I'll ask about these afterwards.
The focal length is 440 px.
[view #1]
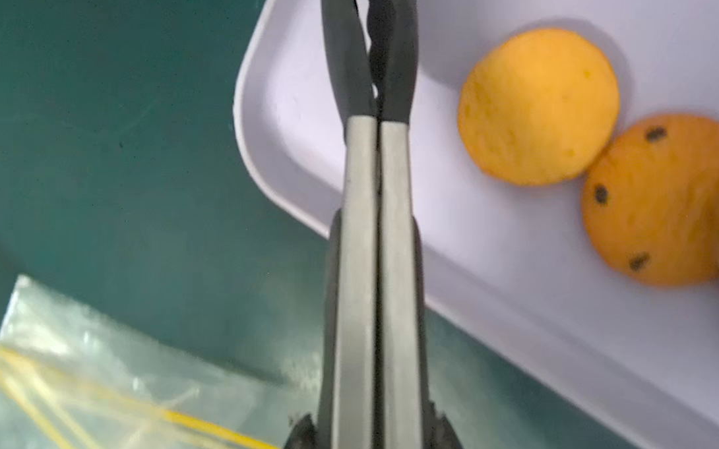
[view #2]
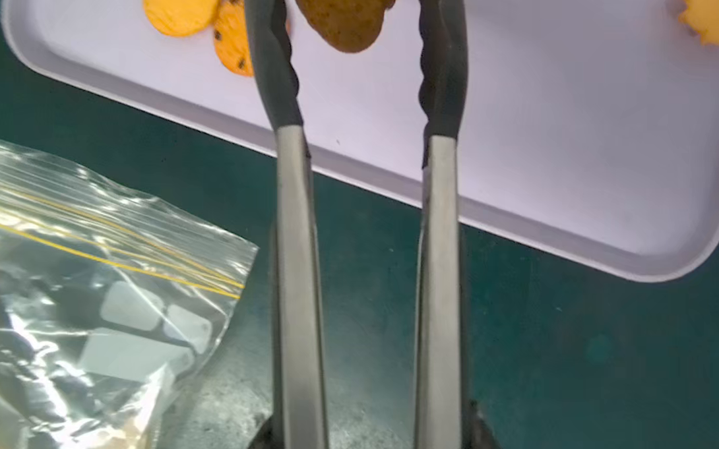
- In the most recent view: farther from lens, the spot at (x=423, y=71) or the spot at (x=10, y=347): The spot at (x=10, y=347).
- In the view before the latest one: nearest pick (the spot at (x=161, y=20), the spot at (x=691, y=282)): The spot at (x=691, y=282).
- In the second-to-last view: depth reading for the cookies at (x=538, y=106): 123 mm.
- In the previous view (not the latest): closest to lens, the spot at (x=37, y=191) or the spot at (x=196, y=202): The spot at (x=196, y=202).
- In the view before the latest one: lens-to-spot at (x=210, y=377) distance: 178 mm.
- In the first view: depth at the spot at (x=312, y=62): 155 mm.
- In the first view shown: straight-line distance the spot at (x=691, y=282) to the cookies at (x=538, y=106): 57 mm.
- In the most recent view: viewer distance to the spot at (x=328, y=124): 228 mm.
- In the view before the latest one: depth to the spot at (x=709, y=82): 113 mm.
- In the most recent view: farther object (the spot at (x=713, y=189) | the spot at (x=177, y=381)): The spot at (x=177, y=381).
